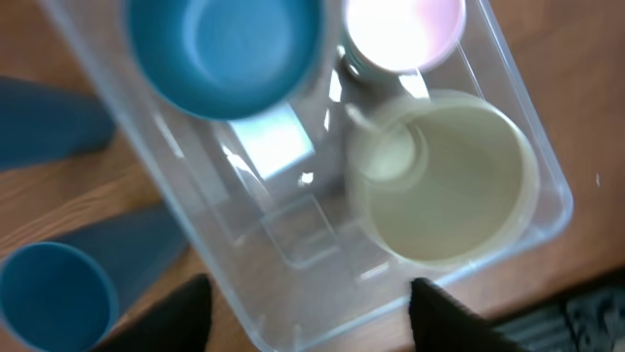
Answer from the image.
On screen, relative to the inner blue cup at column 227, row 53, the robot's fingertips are lower.
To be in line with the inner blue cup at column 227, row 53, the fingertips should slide 8.8 centimetres left.
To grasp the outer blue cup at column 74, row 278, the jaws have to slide left.
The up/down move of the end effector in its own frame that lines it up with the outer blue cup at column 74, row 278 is 14.0 centimetres down.
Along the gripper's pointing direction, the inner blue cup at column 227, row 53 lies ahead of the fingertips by 27.3 centimetres.
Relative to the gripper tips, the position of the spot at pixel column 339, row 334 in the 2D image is lower.
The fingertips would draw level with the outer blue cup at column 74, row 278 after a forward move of 14.9 centimetres.
